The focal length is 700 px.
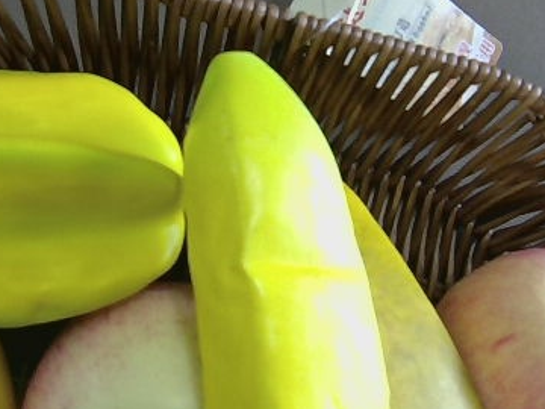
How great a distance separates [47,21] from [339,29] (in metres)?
0.083

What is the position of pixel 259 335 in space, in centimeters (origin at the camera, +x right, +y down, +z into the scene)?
(-0.2, 2.5, 13.2)

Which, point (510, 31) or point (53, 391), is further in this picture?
point (510, 31)

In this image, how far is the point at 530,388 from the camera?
0.174 m

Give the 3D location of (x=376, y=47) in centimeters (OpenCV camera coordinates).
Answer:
(2.9, -4.4, 19.9)

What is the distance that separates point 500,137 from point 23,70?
146 millimetres

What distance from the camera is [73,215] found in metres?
0.167

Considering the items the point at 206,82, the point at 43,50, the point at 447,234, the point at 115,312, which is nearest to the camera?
the point at 206,82

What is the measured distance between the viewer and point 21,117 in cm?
17.2

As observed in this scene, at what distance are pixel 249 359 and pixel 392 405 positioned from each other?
0.146 feet

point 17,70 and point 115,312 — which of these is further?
point 17,70

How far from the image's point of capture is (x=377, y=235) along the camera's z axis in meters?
0.187

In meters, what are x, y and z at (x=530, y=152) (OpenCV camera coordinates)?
(0.080, -0.016, 0.223)

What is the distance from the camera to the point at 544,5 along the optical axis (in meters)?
0.253

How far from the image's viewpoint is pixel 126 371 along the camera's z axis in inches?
6.53

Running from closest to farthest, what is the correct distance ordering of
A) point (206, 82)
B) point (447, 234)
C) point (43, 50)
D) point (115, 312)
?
1. point (206, 82)
2. point (115, 312)
3. point (43, 50)
4. point (447, 234)

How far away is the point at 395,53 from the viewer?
200 millimetres

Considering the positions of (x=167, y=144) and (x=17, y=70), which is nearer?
(x=167, y=144)

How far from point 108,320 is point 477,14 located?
16.5 centimetres

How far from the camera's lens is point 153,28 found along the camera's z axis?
19.6 cm

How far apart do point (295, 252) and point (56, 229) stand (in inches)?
2.56

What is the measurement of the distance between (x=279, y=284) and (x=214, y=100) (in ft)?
0.136

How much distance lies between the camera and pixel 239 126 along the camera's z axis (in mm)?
140
